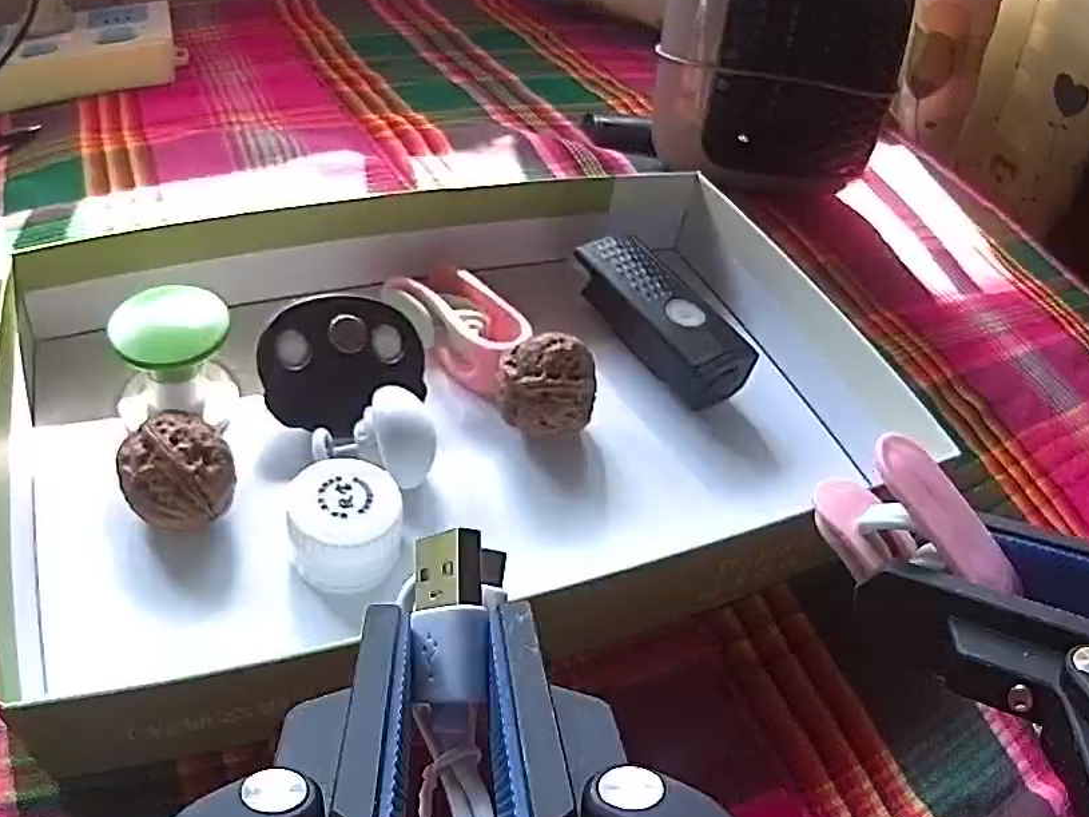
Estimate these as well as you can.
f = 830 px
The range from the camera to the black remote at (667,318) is 24.3 cm.
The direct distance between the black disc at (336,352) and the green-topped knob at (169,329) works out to 4.5 cm.
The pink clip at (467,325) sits 23.8 cm from the camera.
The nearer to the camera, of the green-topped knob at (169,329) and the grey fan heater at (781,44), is the green-topped knob.
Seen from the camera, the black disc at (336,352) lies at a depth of 22.0 cm.
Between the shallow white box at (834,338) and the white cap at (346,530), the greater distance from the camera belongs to the shallow white box.
